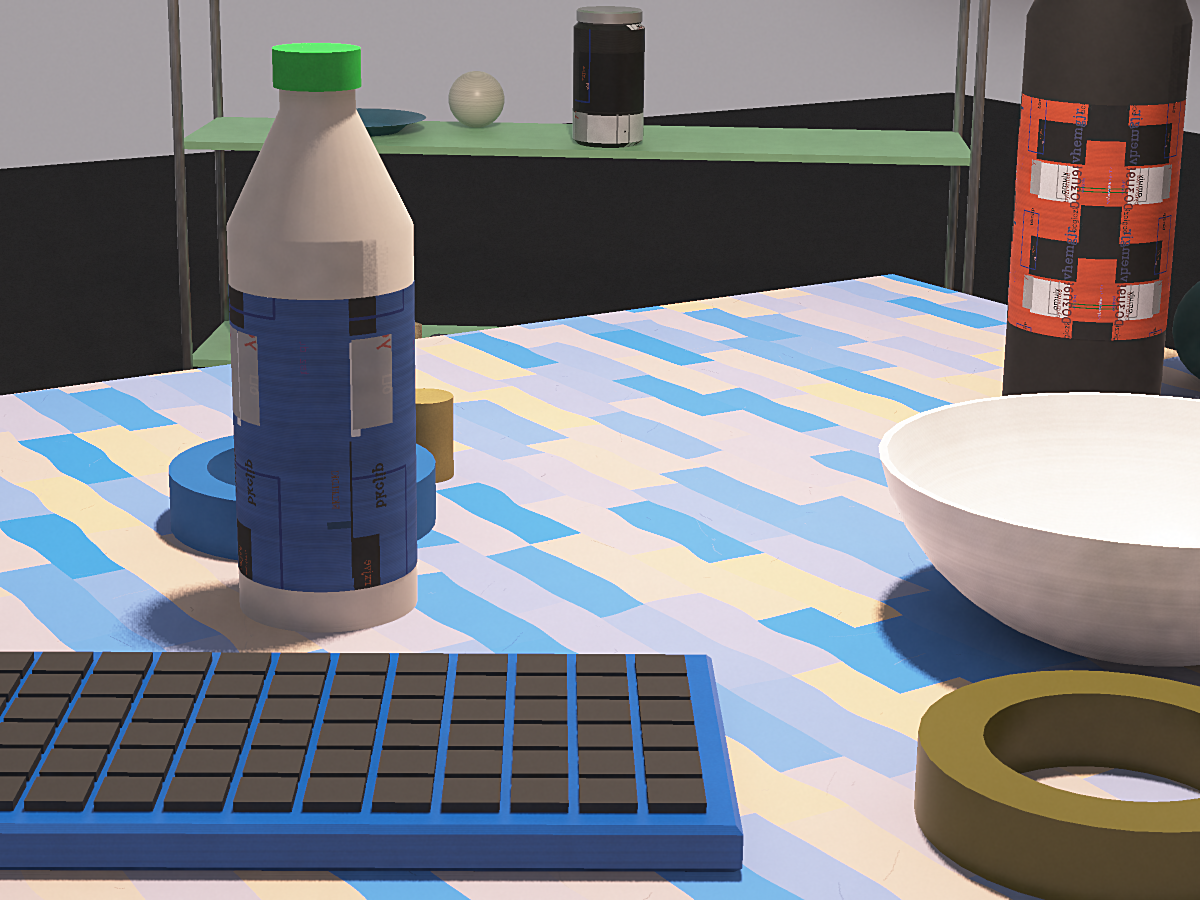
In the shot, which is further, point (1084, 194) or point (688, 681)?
point (1084, 194)

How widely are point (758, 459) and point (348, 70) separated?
31.8 cm

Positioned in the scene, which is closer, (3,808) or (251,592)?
(3,808)

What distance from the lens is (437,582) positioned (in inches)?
32.83

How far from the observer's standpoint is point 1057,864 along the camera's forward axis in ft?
1.95

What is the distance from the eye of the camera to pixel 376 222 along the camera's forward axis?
75.3cm

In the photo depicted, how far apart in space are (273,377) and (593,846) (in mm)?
230

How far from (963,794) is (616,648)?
18.7 centimetres

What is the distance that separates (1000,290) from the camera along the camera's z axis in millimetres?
4276

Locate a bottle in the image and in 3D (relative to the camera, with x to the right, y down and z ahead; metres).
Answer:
(323, 362), at (-0.094, -0.030, 0.755)

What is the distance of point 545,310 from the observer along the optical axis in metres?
4.06

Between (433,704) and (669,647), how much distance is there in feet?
0.40

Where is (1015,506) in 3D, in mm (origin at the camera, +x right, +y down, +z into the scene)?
(159, 22, 856)

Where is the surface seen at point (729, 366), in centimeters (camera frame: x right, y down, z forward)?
(6.7, -4.3, 115.6)

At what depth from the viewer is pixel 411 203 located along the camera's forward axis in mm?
5105

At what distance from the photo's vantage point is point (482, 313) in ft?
13.23

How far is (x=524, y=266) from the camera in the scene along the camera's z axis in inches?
174.73

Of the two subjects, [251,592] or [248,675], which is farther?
[251,592]
